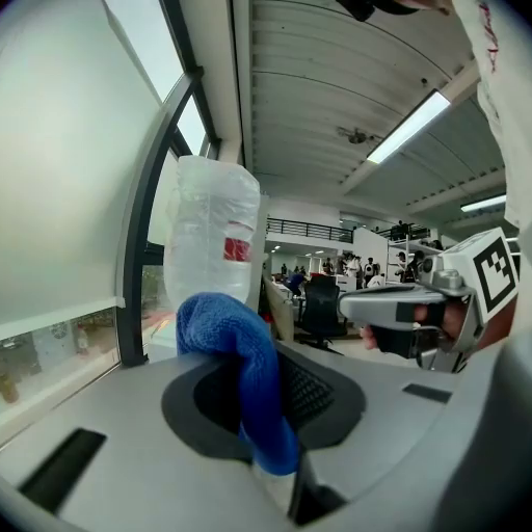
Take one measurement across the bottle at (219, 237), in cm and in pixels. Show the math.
True size ≈ 20.0 cm
Edge pixels: (171, 231), (250, 241)
Size in pixels = sqrt((250 - 171)^2 + (241 - 231)^2) = 80 px
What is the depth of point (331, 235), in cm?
474.3
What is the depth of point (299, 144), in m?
1.871
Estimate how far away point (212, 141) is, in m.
1.555
